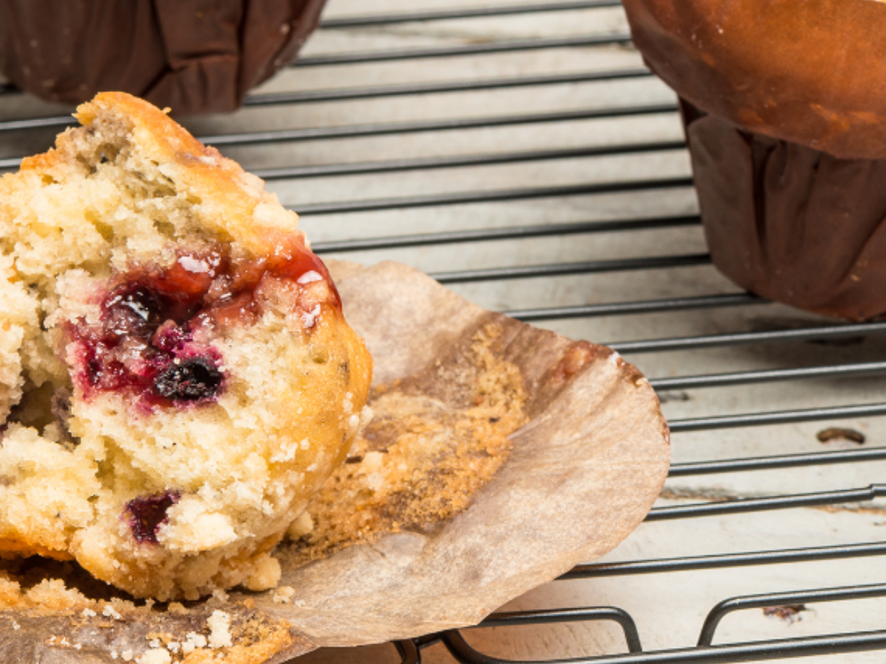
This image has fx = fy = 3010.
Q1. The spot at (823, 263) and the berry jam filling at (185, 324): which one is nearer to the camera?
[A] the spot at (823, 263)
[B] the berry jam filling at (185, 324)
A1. [B]

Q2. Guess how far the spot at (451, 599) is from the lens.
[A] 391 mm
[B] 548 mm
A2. [A]

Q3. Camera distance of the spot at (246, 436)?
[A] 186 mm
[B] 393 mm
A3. [B]

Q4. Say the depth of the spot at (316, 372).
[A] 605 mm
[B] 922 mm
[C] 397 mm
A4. [C]

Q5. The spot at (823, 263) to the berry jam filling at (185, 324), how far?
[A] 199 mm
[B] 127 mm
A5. [B]

